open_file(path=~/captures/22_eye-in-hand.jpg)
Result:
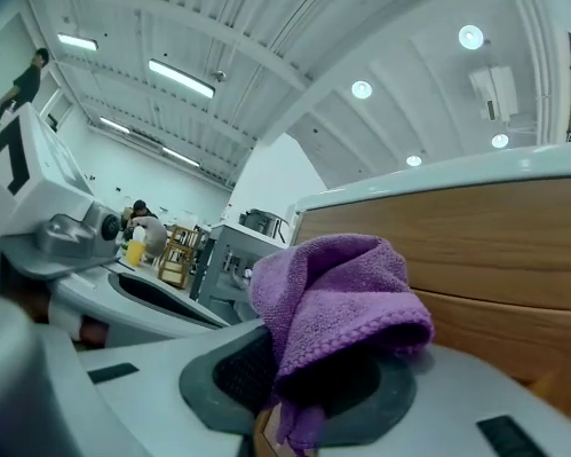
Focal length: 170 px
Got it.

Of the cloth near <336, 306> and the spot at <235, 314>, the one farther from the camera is the spot at <235, 314>.
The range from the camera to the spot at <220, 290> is 84.4 cm.
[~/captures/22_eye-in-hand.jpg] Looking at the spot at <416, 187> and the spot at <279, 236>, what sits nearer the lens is the spot at <416, 187>.
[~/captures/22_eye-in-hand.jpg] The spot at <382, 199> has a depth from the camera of 13.7 cm.
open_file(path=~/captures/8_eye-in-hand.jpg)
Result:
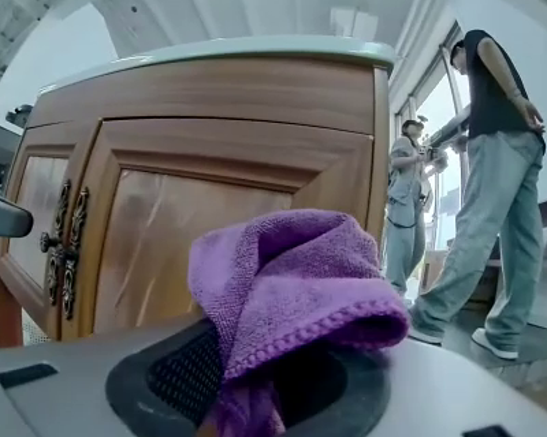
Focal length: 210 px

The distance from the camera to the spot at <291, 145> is 14.6 cm.
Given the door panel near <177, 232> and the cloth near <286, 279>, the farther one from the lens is the door panel.
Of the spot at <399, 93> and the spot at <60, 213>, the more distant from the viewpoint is the spot at <399, 93>.
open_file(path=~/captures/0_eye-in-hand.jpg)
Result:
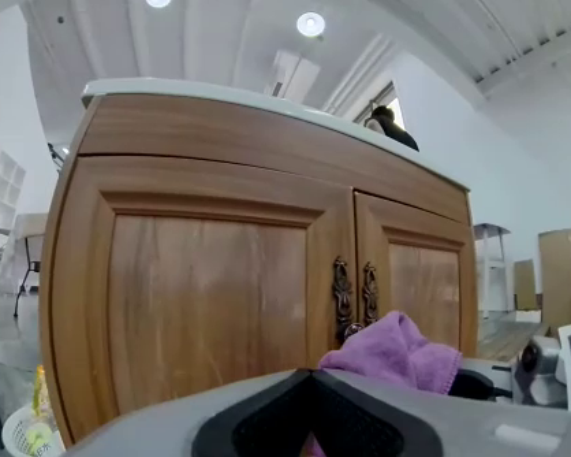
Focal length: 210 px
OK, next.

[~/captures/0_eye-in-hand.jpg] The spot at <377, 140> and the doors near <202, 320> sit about 29.2 cm from each other.
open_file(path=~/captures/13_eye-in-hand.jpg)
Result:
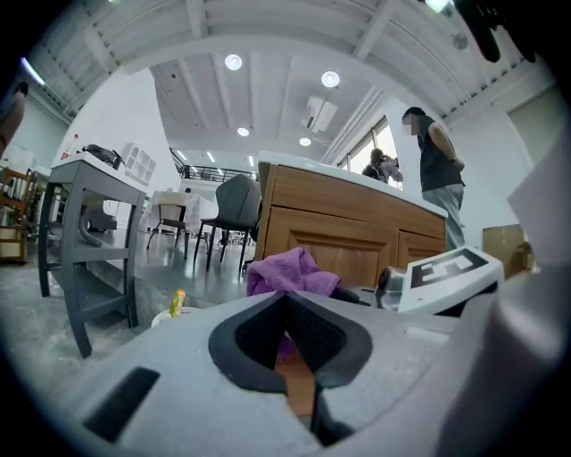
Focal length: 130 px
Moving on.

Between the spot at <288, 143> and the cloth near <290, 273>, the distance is 656.7 cm.
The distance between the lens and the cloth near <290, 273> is 13.0 cm.
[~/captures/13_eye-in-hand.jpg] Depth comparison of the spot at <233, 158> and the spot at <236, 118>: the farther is the spot at <233, 158>.
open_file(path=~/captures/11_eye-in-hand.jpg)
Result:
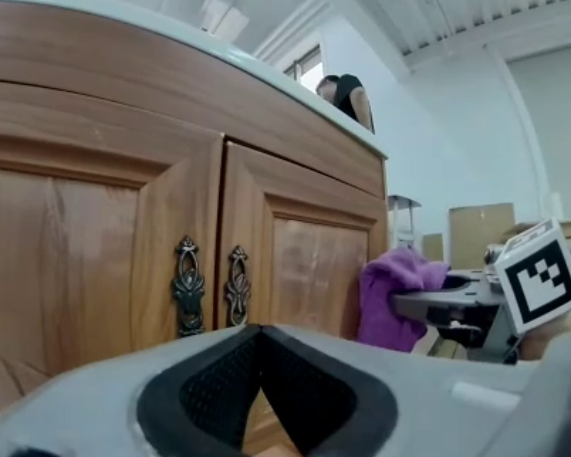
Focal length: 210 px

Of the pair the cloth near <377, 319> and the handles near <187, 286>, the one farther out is the cloth.
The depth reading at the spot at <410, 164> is 215.7 cm.
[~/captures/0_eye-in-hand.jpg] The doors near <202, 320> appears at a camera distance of 15.2 cm.
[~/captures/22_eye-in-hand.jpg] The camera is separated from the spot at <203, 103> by 270.3 cm.
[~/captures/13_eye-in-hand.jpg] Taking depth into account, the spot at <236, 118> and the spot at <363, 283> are 616.5 cm apart.
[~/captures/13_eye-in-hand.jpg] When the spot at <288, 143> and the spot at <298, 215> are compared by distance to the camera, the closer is the spot at <298, 215>.
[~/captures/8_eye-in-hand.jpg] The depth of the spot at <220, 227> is 15.0 cm.
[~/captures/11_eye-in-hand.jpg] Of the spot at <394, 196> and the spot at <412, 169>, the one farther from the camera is the spot at <412, 169>.
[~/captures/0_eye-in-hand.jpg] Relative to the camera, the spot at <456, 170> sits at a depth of 206.6 cm.
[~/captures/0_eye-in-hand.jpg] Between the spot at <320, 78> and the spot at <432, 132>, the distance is 296.7 cm.
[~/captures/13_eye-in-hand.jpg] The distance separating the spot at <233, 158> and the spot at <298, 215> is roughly 692.2 cm.
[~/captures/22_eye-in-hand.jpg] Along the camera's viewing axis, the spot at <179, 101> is 264.7 cm out.
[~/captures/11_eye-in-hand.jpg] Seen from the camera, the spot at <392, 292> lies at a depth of 23.7 cm.
